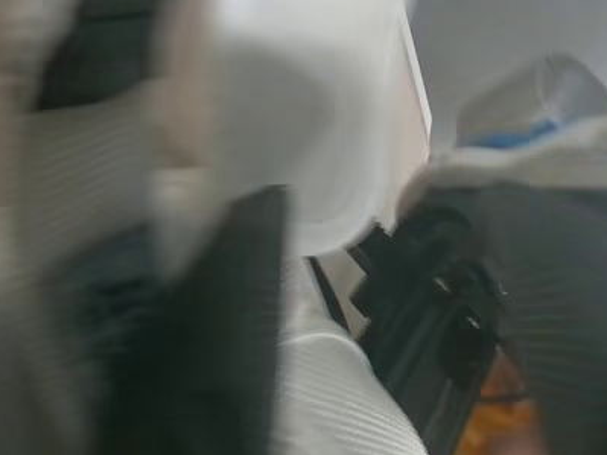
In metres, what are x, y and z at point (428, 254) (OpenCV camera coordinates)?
(0.036, 0.008, 0.173)

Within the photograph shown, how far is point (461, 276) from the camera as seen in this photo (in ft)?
0.559

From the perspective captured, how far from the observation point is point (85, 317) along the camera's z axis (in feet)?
0.229

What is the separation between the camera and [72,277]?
73mm

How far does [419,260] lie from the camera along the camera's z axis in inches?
6.83

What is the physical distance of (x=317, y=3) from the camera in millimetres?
114

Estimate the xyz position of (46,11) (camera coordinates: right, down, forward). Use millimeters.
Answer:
(-29, -25, 68)

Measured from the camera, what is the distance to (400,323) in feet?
0.560

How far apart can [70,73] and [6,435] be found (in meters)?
0.041

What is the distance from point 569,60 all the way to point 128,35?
0.204 metres

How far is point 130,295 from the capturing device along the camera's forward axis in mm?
74

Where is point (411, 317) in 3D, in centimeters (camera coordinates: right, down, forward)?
(3.1, 2.5, 17.1)

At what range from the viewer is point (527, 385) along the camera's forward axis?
7.2cm

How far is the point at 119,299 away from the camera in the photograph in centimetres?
7.3

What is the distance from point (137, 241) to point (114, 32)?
2.6cm
